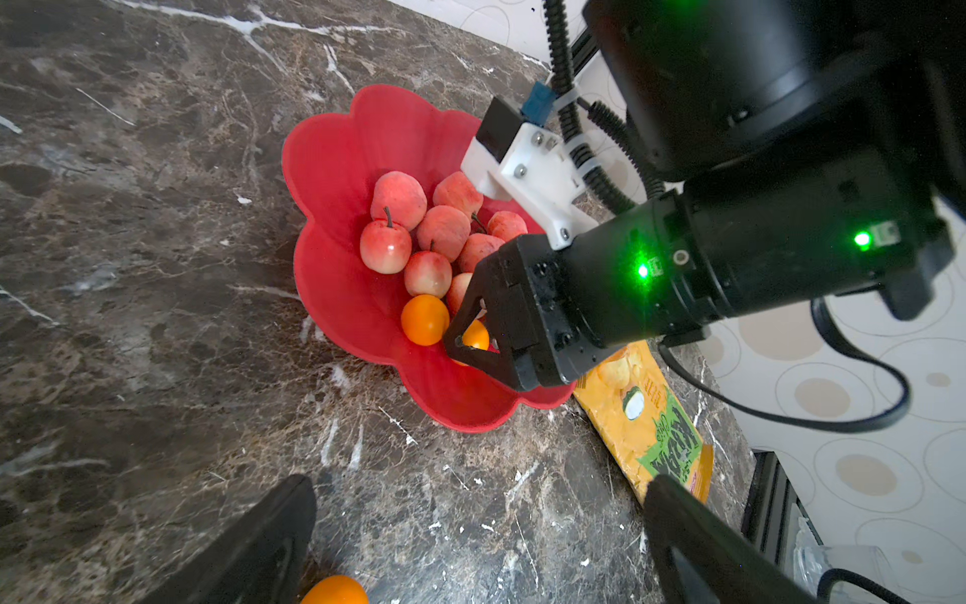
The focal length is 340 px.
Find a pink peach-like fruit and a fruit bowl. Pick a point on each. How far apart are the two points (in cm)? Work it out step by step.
Pink peach-like fruit: at (444, 230), depth ≈ 25.6 cm
Fruit bowl: at (334, 156), depth ≈ 22.2 cm
Offset in the image plane ≈ 7.9 cm
Depth offset = 25.6 − 22.2 = 3.4 cm
Straight-line distance = √(offset in the image plane² + depth offset²) = √(7.9² + 3.4²) = 8.6 cm
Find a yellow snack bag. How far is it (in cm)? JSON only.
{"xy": [648, 423], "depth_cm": 34.5}
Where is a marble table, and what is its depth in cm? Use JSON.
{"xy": [131, 262], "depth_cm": 17.3}
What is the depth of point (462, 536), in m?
0.22
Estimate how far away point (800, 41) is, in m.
0.09
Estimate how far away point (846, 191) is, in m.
0.10
